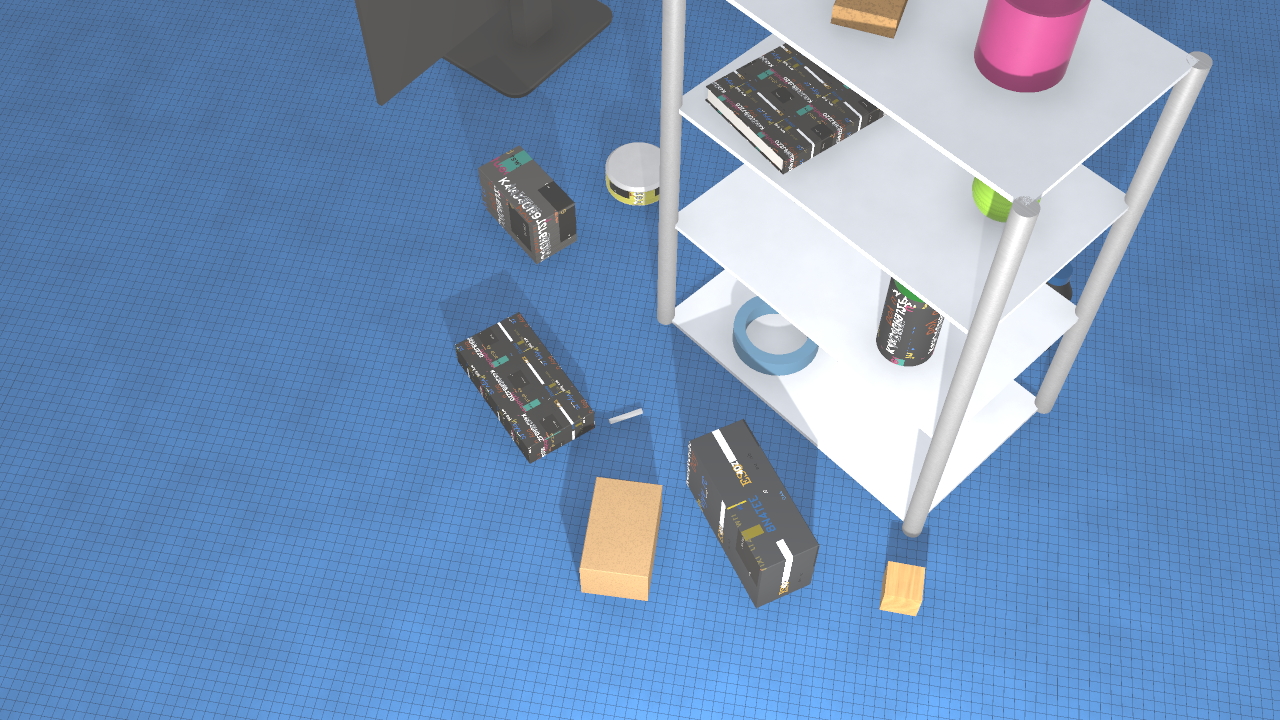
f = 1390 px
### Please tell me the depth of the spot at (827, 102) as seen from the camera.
1.37 m

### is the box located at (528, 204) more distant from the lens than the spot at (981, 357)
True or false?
true

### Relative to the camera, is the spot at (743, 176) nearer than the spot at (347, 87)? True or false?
true

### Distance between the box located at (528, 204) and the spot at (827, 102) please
0.47 m

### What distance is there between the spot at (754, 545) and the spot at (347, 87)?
0.91 m

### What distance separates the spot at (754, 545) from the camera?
1.42 m

